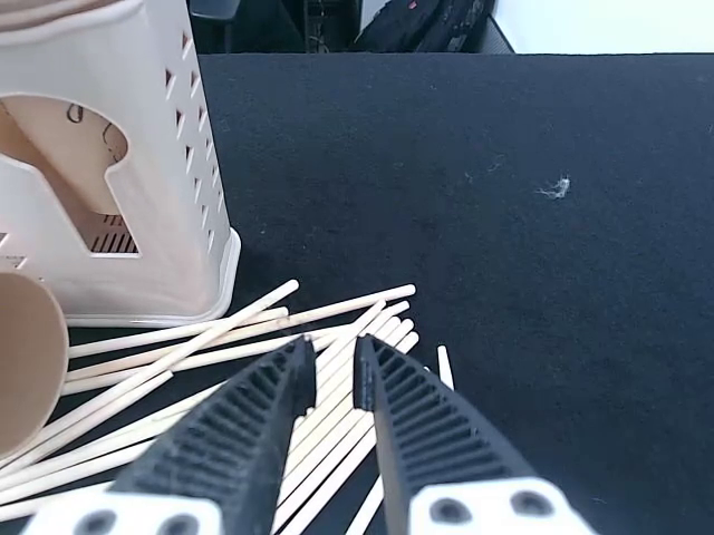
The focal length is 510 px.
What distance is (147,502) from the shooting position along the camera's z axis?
2.98 inches

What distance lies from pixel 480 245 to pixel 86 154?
0.19 meters

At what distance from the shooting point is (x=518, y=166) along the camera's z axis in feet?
1.01

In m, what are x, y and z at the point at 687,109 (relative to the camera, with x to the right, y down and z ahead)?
(0.229, -0.104, 0.344)

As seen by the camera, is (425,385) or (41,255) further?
(41,255)

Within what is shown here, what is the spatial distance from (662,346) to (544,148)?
5.50 inches

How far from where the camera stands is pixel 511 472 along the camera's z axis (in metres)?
0.09

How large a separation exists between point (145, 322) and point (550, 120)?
0.28m

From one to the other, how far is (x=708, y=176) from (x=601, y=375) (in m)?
0.17

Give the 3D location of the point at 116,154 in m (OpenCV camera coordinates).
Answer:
(-0.081, -0.037, 0.176)

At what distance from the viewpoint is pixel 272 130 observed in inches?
13.03

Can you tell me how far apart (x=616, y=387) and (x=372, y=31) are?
78.8cm

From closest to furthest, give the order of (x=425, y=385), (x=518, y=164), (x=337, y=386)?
1. (x=425, y=385)
2. (x=337, y=386)
3. (x=518, y=164)

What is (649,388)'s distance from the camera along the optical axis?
0.735 ft

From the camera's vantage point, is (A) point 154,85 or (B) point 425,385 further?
(A) point 154,85

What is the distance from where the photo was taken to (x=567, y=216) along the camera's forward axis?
0.28 metres

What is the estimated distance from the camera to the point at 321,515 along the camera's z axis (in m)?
0.19

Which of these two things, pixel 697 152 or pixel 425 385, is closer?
pixel 425 385

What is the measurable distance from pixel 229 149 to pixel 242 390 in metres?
0.24

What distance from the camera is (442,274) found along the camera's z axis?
26.1cm

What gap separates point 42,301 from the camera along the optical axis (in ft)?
0.66

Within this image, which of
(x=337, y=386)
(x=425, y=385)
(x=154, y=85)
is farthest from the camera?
(x=337, y=386)

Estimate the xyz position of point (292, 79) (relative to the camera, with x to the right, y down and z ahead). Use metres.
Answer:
(-0.041, -0.131, 0.365)
